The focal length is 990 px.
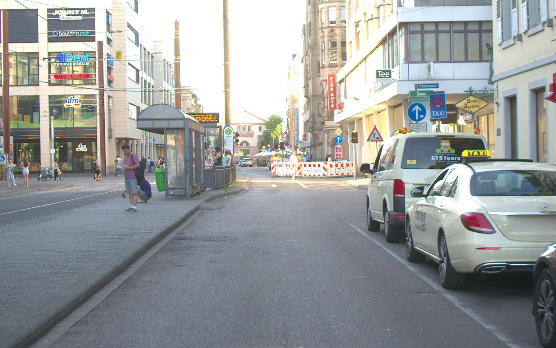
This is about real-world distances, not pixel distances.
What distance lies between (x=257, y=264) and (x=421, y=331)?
5.45 metres

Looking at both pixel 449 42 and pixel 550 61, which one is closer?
pixel 550 61

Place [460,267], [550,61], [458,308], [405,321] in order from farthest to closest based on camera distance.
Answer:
[550,61] → [460,267] → [458,308] → [405,321]

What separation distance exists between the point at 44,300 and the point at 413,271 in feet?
18.0

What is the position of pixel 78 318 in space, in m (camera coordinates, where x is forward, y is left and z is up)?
(9.36, 1.86, -1.38)

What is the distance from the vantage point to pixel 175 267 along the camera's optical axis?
13701mm

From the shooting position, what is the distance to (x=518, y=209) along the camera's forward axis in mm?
10518

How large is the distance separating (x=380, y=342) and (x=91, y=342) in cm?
242

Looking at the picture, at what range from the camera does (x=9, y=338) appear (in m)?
7.62

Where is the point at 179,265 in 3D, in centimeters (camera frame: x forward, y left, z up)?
(1396, 136, -132)

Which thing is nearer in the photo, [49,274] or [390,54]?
[49,274]

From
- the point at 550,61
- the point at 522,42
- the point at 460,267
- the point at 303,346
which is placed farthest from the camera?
the point at 522,42

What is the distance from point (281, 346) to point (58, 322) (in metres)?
2.03

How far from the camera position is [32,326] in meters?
8.27

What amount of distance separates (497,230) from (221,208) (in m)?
18.6

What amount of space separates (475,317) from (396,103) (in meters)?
45.1

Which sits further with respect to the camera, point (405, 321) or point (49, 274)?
point (49, 274)

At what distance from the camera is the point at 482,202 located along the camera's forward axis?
35.9 ft

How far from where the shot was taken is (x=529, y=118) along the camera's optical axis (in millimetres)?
27317

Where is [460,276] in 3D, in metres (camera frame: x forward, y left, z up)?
(11.18, -2.07, -1.18)

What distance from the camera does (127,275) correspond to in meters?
12.8

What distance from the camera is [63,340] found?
8.34 metres

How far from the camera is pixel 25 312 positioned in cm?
889
